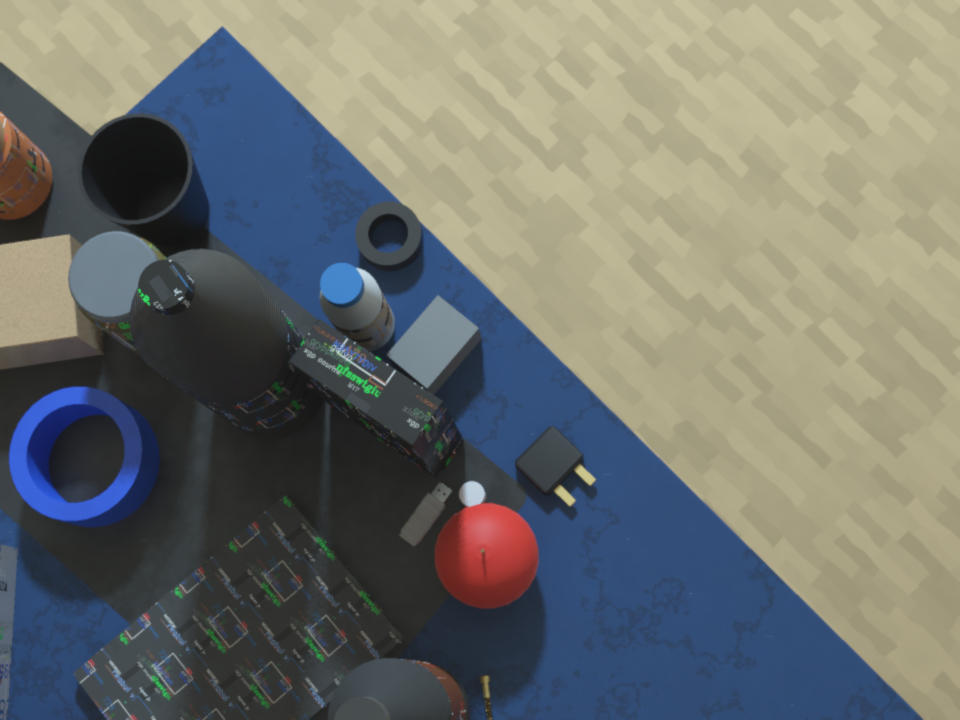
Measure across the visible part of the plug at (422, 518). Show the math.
Real size ~ 4.9 cm
Endpoints: (407, 540), (445, 487)
Size in the image = sqrt((445 - 407)**2 + (540 - 487)**2) = 65 px
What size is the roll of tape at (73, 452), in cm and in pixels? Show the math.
Real size ~ 11.1 cm
Endpoints: (18, 424), (150, 491)
Size in the image = sqrt((150 - 18)**2 + (491 - 424)**2) = 148 px
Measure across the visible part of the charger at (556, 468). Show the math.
Real size ~ 4.3 cm
Endpoints: (537, 488), (577, 449)
Size in the image = sqrt((577 - 537)**2 + (488 - 449)**2) = 56 px
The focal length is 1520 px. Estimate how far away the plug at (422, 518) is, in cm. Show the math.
Depth = focal length * real size / size in the image = 1520 * 4.9 / 65 = 114.6 cm
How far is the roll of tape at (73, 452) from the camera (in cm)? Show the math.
Depth = focal length * real size / size in the image = 1520 * 11.1 / 148 = 114.0 cm
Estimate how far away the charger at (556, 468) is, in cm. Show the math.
Depth = focal length * real size / size in the image = 1520 * 4.3 / 56 = 116.7 cm
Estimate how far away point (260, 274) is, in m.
1.220
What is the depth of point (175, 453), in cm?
119.5
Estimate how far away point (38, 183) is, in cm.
121.8
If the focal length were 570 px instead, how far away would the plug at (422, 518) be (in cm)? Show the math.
Depth = focal length * real size / size in the image = 570 * 4.9 / 65 = 43.0 cm
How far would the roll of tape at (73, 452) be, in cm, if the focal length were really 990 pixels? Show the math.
Depth = focal length * real size / size in the image = 990 * 11.1 / 148 = 74.2 cm
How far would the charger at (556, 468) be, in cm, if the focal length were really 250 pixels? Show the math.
Depth = focal length * real size / size in the image = 250 * 4.3 / 56 = 19.2 cm
